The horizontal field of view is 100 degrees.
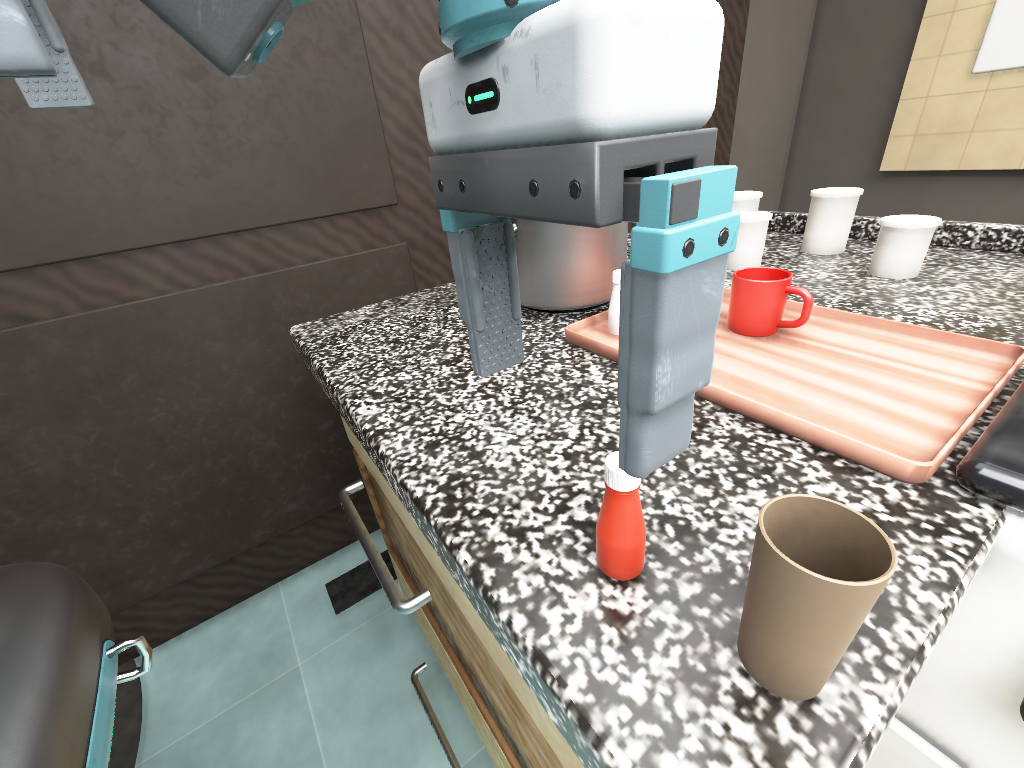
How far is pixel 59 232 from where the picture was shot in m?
0.85

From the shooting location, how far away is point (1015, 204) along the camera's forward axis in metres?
1.76

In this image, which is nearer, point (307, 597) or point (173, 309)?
point (173, 309)

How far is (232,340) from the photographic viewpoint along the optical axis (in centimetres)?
108.6

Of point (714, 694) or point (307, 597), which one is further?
point (307, 597)

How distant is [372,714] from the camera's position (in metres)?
1.05

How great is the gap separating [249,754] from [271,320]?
1029mm

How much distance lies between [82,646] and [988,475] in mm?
705

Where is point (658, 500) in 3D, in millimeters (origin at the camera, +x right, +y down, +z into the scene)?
(131, 104, 388)

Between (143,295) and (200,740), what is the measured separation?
41.57 inches

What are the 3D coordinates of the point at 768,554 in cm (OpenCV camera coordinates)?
(12.6, 8.4, 21.3)

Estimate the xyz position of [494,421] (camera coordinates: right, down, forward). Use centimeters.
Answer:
(-2.1, 4.5, 52.4)

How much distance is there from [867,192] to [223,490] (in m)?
2.97

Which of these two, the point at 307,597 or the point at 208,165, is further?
the point at 307,597

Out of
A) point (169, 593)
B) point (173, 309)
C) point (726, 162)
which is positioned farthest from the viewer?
point (726, 162)

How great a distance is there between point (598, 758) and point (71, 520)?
4.426 ft

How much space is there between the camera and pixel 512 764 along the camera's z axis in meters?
0.70

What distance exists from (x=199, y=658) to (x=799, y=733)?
1.54 meters

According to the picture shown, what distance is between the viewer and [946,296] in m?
0.71

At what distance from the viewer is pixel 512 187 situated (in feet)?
0.44

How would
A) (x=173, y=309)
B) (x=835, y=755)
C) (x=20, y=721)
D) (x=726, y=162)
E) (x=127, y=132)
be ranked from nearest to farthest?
(x=835, y=755), (x=20, y=721), (x=127, y=132), (x=173, y=309), (x=726, y=162)

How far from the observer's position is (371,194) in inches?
45.35

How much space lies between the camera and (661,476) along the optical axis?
414 millimetres
